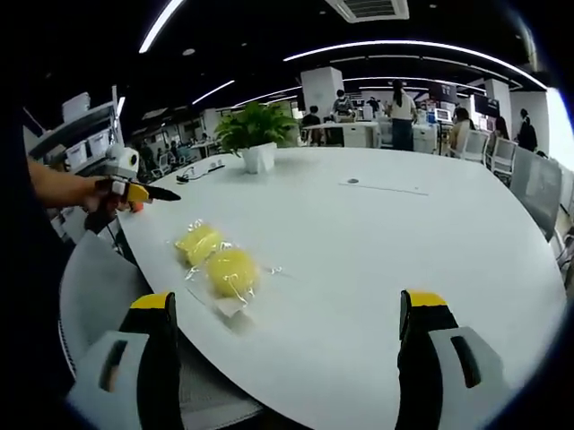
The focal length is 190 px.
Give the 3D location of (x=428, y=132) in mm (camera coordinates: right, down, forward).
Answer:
(2173, -1238, 2148)

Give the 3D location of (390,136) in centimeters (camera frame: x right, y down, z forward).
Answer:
(167.8, -123.5, 260.5)

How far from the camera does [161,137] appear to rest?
15.800 feet

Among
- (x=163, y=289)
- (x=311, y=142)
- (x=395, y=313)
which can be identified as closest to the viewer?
(x=395, y=313)

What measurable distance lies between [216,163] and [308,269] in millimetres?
1229

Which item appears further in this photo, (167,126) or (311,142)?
(167,126)

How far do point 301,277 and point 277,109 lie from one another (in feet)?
2.405

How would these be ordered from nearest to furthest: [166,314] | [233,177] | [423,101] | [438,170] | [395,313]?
1. [166,314]
2. [395,313]
3. [438,170]
4. [233,177]
5. [423,101]

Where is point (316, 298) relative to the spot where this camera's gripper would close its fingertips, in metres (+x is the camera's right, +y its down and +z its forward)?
(0.027, 0.067, 0.115)

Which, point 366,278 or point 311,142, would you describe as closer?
point 366,278

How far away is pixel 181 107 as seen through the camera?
488.9 cm

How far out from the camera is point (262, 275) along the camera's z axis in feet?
0.982

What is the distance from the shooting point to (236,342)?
19.4 cm

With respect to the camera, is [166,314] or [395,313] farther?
[395,313]

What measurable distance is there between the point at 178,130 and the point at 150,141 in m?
1.068

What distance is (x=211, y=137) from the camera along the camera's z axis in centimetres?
536.5

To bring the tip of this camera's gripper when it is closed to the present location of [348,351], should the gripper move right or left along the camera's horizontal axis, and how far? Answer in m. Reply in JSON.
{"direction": "right", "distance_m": 0.057}

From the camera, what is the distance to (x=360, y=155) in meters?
0.882

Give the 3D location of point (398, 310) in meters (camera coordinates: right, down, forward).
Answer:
(0.145, 0.130, 0.193)

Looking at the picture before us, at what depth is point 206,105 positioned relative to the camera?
533.5cm

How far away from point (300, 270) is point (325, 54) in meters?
5.425

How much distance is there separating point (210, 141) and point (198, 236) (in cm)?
572.4

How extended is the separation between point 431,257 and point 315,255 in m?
0.213

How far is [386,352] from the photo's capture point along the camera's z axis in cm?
14.8

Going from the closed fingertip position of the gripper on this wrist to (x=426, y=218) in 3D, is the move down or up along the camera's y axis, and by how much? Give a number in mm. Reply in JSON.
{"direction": "up", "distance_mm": 41}

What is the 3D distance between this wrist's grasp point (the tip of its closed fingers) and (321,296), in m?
0.138

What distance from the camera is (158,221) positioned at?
1.882 feet
